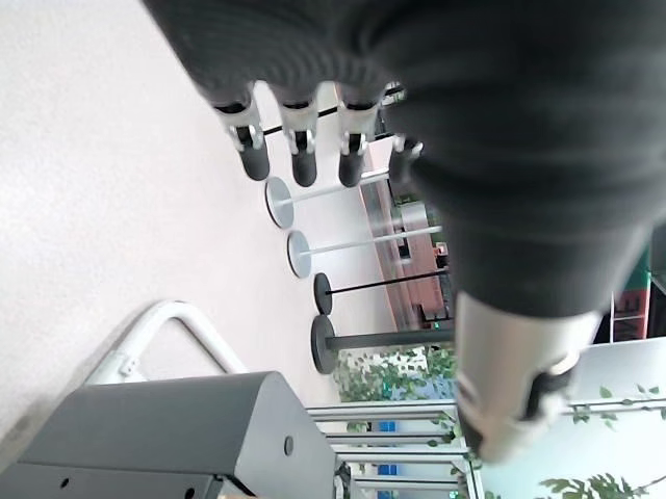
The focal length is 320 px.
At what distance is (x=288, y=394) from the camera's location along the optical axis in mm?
399

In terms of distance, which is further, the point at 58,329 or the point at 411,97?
the point at 58,329

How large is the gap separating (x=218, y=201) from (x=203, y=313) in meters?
0.387

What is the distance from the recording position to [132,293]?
67.7cm

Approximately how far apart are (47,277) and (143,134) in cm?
43.6

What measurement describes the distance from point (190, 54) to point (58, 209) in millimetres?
665

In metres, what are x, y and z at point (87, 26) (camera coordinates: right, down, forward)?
(-0.551, -0.531, 0.713)

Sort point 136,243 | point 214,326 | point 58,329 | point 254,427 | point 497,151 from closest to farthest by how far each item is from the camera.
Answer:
point 497,151 < point 254,427 < point 58,329 < point 136,243 < point 214,326

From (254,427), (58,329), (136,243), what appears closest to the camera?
(254,427)

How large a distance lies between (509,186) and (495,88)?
0.063 feet

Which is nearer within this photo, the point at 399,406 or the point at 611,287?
the point at 611,287

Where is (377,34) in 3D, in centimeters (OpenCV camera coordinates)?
(0.8, -5.1, 7.1)

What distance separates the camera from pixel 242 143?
0.576 feet

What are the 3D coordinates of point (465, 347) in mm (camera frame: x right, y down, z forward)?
(42, 26, 107)

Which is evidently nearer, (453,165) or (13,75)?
(453,165)

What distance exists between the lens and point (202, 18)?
3.28 inches

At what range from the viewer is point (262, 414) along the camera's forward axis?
0.337 meters

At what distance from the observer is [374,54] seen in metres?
0.076

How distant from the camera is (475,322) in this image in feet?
0.319

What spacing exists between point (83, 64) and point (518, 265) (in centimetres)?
94.4

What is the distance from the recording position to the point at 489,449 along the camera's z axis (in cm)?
12.9

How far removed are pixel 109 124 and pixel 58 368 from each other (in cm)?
52.0

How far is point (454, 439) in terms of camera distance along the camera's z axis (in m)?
0.991
